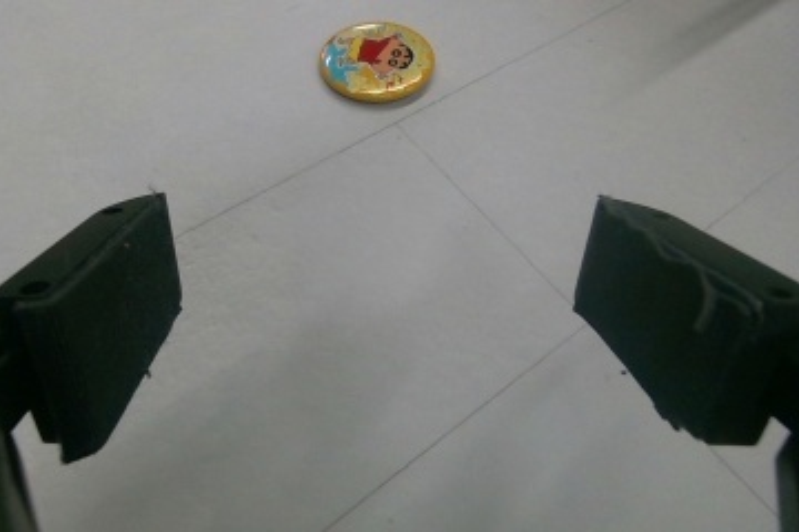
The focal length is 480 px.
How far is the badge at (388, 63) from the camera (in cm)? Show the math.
Real span ~ 4.2 cm
Edge pixels: (320, 63), (433, 63)
Span in pixels = 433 - 320 = 113 px
Depth = focal length * real span / span in pixels = 480 * 4.2 / 113 = 17.8 cm
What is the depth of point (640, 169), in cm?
16.4
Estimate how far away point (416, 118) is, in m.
0.174
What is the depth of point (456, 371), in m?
0.132
